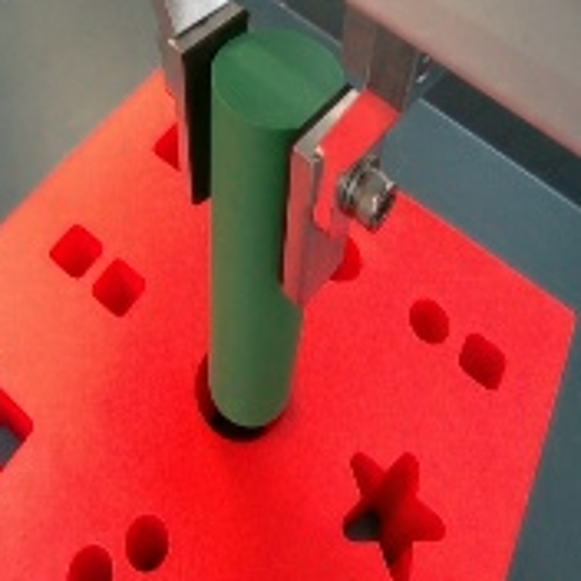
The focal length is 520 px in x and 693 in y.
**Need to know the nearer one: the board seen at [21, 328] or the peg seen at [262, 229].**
It's the peg.

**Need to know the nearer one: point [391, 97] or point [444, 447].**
It's point [391, 97].

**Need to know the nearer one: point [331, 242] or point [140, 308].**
It's point [331, 242].

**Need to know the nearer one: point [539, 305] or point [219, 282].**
It's point [219, 282].

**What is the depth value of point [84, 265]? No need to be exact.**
The camera is 23 cm from point [84, 265].

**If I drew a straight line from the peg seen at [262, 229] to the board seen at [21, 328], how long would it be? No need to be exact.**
About 12 cm apart.

